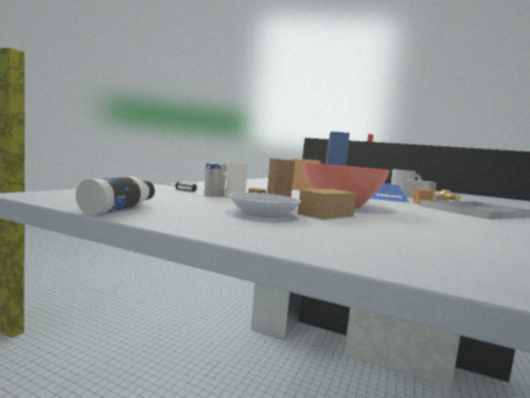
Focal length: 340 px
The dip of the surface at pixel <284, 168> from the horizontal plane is 90°.
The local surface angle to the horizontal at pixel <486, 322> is 90°.
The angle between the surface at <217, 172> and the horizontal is 90°.
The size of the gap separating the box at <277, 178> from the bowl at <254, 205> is 16 millimetres.
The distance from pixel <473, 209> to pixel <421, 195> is 161 millimetres.
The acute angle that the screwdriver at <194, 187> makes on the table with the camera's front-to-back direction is 73°.
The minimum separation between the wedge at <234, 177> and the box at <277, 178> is 88 millimetres.
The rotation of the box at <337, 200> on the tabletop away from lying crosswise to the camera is 45°.
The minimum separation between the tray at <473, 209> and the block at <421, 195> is 10 millimetres.
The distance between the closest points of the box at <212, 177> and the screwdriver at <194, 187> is 46 millimetres.
